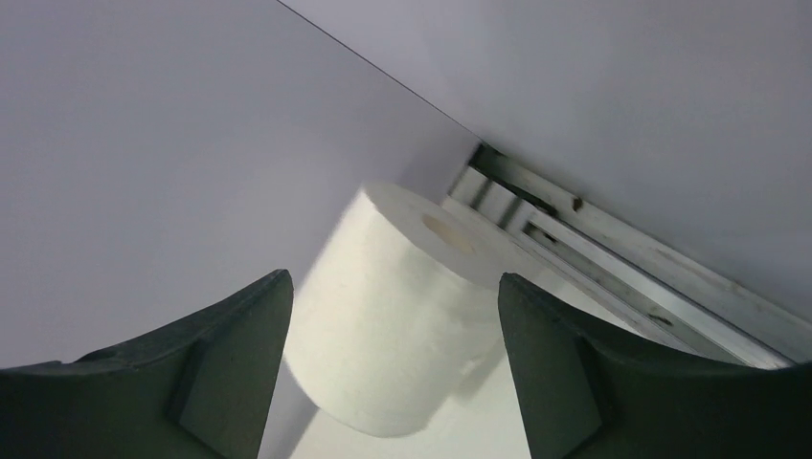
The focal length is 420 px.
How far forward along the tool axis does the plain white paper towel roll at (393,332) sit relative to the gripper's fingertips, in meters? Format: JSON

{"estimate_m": 0.005}

